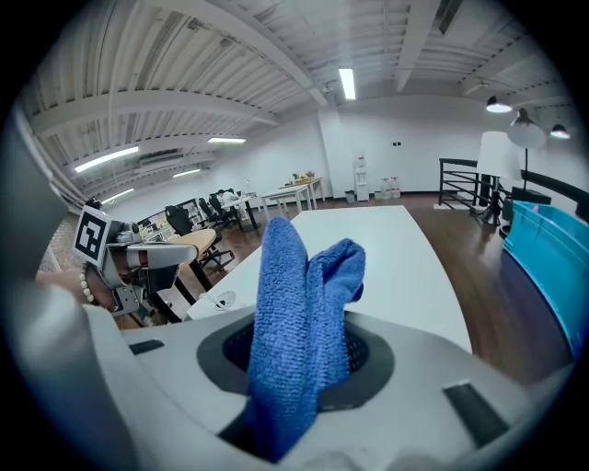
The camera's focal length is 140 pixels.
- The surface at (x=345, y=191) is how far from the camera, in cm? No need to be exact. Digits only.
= 351
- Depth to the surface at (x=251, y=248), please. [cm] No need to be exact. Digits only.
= 246
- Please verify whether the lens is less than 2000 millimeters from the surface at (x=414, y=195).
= no
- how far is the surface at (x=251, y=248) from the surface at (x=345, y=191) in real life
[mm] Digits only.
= 2766
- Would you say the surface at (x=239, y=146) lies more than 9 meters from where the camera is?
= no
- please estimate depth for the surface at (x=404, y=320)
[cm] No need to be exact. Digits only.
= 17
